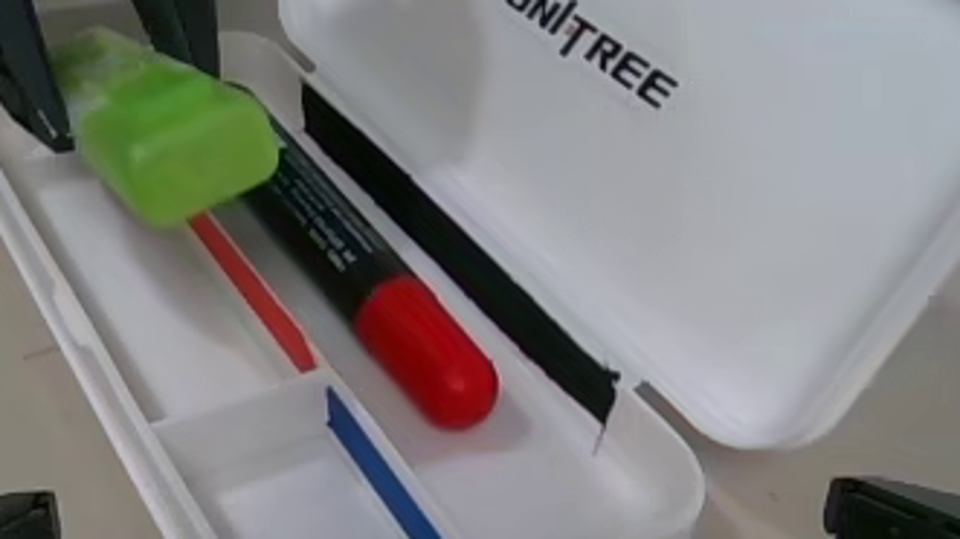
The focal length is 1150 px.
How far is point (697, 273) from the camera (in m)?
0.217
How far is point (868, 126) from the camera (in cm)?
19.3
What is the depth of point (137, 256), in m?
0.260
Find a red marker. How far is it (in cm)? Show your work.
Pixel: (375, 305)
Opposite edges: (339, 306), (396, 256)
Size in pixels = sqrt((396 - 339)**2 + (306 - 256)**2) = 76 px
Actual size ~ 1.6 cm
Depth = focal length * actual size / size in pixels = 1150 * 1.6 / 76 = 24.2 cm
